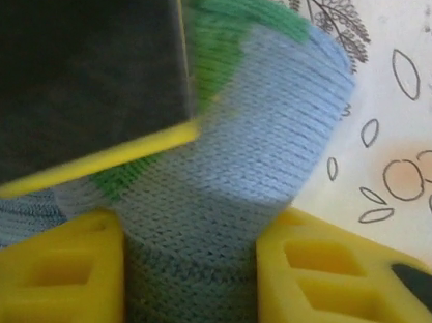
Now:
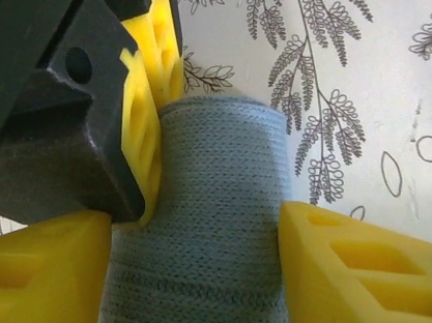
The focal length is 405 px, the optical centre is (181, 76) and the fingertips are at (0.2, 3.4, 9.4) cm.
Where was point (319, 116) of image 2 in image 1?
[311, 23]
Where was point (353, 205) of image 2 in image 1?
[364, 120]
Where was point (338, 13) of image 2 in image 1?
out of view
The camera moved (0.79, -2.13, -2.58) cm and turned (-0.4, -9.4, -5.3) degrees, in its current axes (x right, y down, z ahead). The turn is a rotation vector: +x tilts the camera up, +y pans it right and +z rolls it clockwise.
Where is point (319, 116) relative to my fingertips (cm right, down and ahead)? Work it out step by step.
Match in image 1: (311, 23)
Lens distortion: small
Without the rotation = (311, 23) rotated by (0.4, 9.4, 5.3) degrees = (394, 33)
Parallax in y = 33 - 116 = -83 px
Pixels from centre = 33 - 76 = -43 px
Depth = (focal length × move down - pixels from centre × move ahead) / parallax = (405 × (-2.13) - (-43) × (-2.58)) / (-83) = (-862.65 - 110.94) / (-83) = -973.59 / (-83) = 11.7 cm
Right of the camera = (x - centre x) × depth / focal length = (319 - 181) × 11.7 / 405 = 4.0 cm
Down from the camera = (y - centre y) × depth / focal length = (116 - 76) × 11.7 / 405 = 1.2 cm
From the fingertips = (right, down, depth) - fingertips = (4.0, 1.2, 11.7) - (0.2, 3.4, 9.4) = (3.8, -2.2, 2.3) cm
Would closing now pinch that exact spot? no
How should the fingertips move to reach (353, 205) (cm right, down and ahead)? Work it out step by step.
Match in image 1: (364, 120)
Lens distortion: small
Without the rotation = (364, 120) rotated by (0.4, 9.4, 5.3) degrees = (446, 143)
Parallax in x = 446 - 353 = 93 px
Pixels from centre = 446 - 181 = 265 px
Depth = (focal length × move right - pixels from centre × move ahead) / parallax = (405 × 0.79 - 265 × (-2.58)) / 93 = (319.95 - (-683.7)) / 93 = 1003.65 / 93 = 10.8 cm
Right of the camera = (x - centre x) × depth / focal length = (353 - 181) × 10.8 / 405 = 4.6 cm
Down from the camera = (y - centre y) × depth / focal length = (205 - 76) × 10.8 / 405 = 3.4 cm
From the fingertips = (right, down, depth) - fingertips = (4.6, 3.4, 10.8) - (0.2, 3.4, 9.4) = (4.4, 0.0, 1.4) cm
Would closing now pinch that exact spot? maybe
